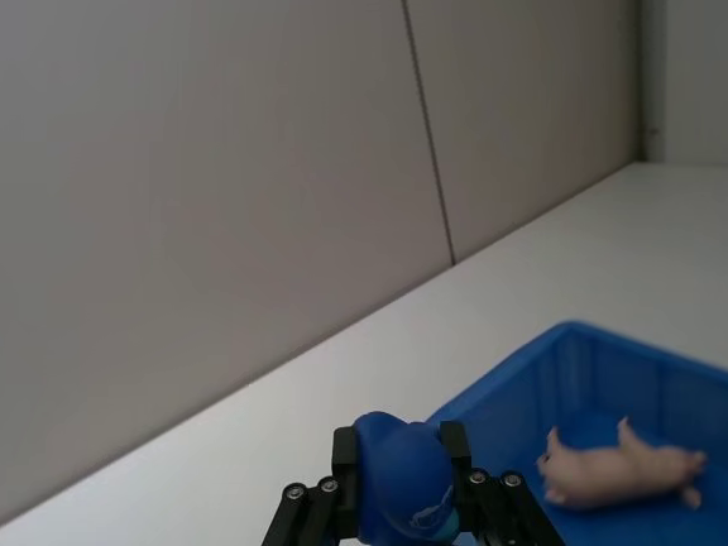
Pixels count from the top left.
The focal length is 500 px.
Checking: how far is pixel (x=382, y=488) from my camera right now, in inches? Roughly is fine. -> Close to 6 inches.
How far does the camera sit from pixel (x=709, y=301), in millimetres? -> 441 millimetres.
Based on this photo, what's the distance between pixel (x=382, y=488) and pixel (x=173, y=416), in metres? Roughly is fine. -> The distance is about 0.38 metres.
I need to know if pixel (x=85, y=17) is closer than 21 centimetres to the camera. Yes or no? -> no
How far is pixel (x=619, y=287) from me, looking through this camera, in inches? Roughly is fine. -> Pixel (x=619, y=287) sits about 19 inches away.
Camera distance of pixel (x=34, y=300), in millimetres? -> About 389 millimetres.
